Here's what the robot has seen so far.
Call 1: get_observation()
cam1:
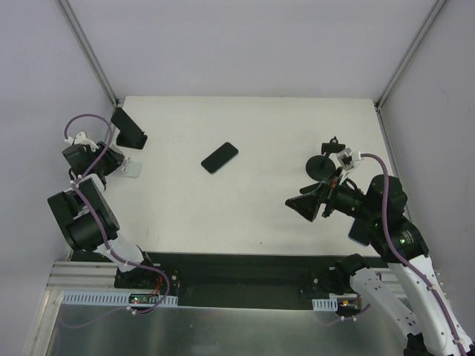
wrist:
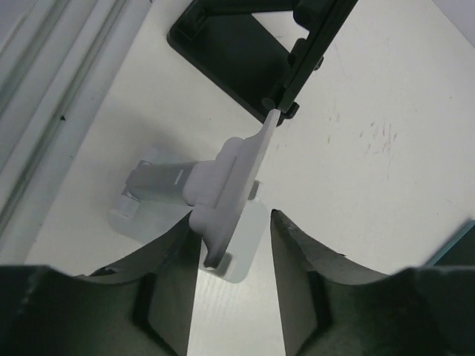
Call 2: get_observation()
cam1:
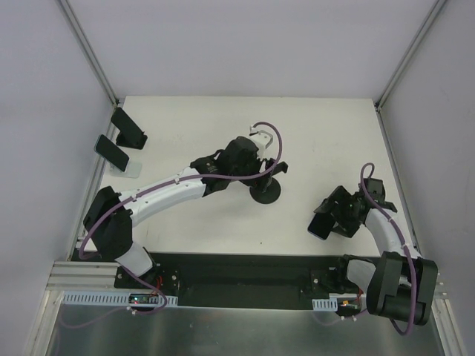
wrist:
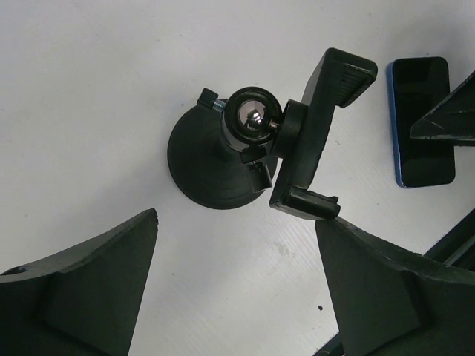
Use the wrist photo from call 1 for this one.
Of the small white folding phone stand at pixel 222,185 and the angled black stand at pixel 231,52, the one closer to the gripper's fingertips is the small white folding phone stand.
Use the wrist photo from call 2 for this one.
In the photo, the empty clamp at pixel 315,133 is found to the right of the gripper.
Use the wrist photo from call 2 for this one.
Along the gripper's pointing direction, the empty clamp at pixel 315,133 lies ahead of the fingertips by 0.011 m.
